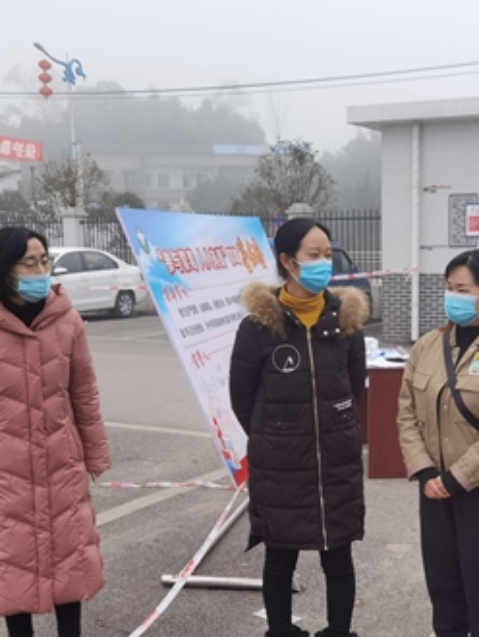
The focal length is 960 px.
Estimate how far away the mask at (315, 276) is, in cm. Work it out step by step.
Endpoints: (296, 276), (331, 276)
Actual size ≈ 11.4 cm
Apparent size = 331 − 296 = 35 px
Depth = focal length × actual size / apparent size = 960 × 11.4 / 35 = 312.7 cm
